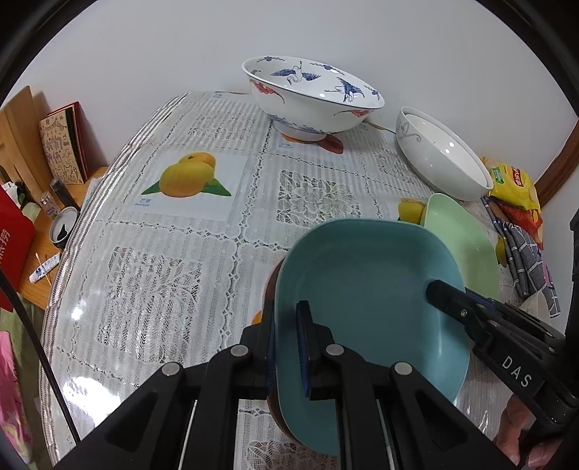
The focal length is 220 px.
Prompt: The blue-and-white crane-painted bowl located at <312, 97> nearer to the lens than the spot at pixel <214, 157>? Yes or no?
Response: Yes

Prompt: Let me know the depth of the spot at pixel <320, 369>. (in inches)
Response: Around 3 in

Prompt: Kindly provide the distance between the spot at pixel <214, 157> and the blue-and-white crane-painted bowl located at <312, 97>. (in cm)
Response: Around 12 cm

